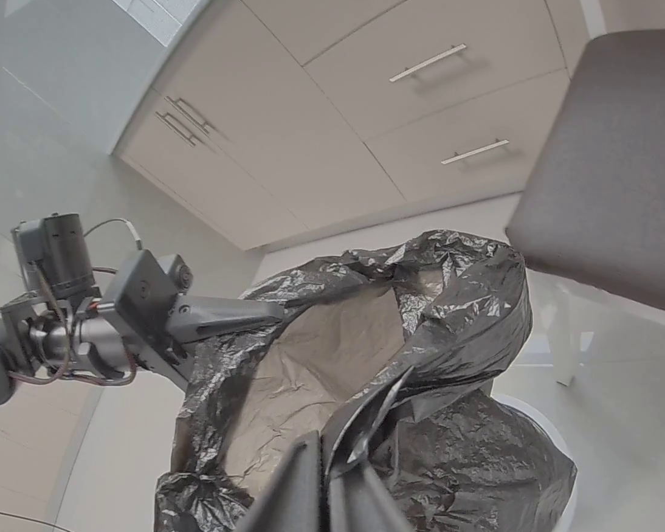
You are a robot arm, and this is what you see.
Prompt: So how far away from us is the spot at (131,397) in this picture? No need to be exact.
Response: Around 153 centimeters.

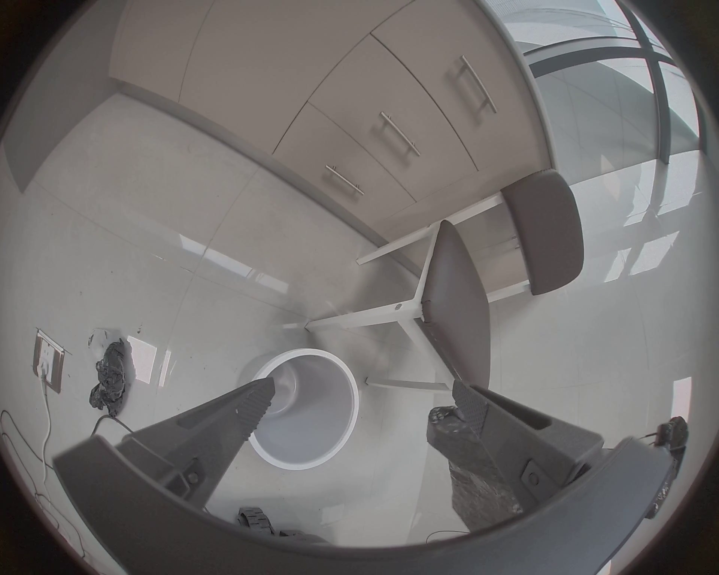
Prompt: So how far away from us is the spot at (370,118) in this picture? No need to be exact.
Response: Around 38 centimeters.

